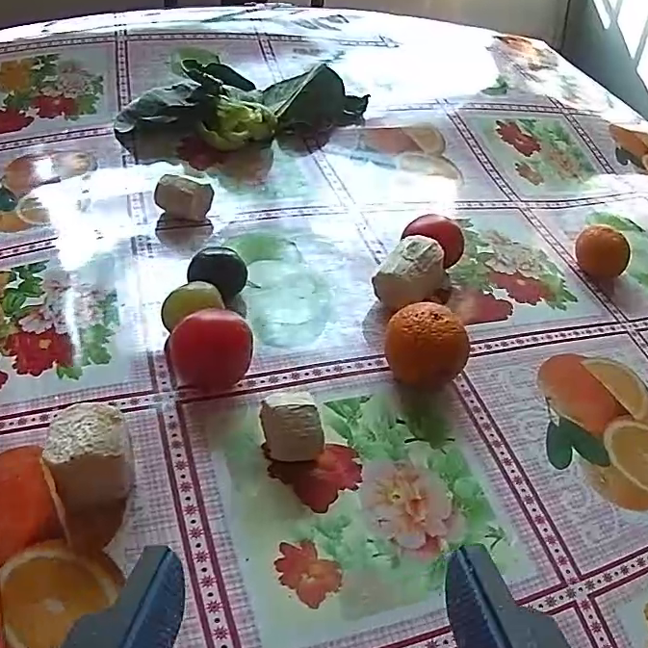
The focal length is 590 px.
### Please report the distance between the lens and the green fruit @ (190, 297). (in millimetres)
Approximately 242 mm.

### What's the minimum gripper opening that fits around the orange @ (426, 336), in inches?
Approximately 1.4 in.

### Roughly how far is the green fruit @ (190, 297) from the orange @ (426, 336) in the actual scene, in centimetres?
Approximately 9.9 cm.

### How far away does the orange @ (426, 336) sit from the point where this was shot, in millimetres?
Approximately 232 mm.

